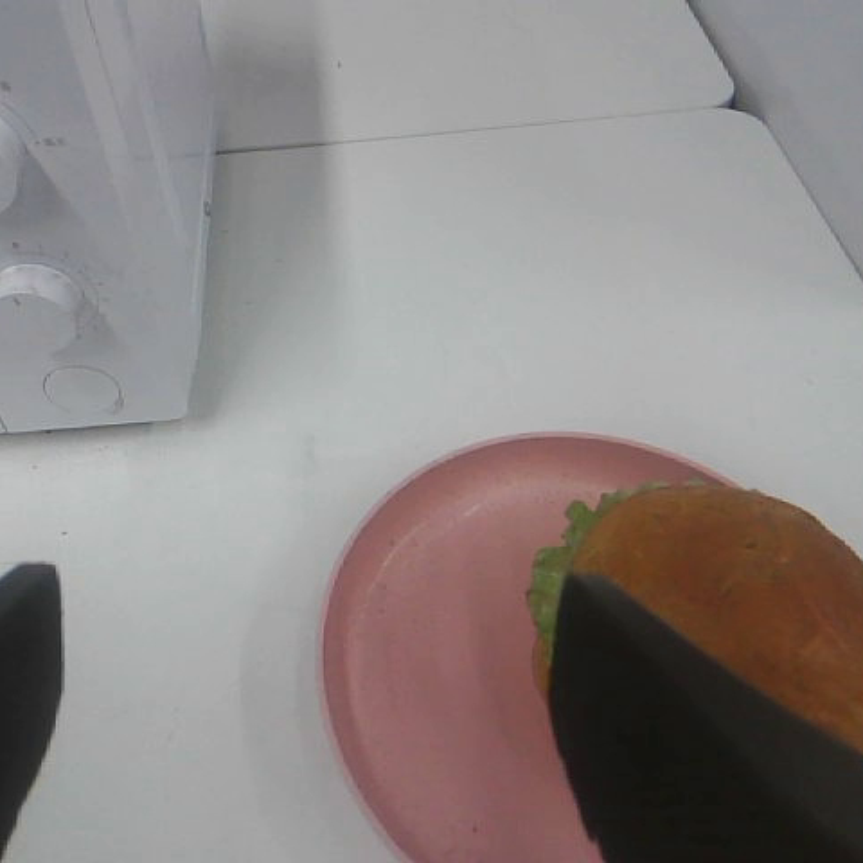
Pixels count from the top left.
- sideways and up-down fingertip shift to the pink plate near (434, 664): 2.0 inches to the right and 6.2 inches down
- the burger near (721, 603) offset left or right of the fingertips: 4.7 inches to the right
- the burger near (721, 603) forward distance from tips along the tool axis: 4.8 inches
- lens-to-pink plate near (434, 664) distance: 14.3 inches
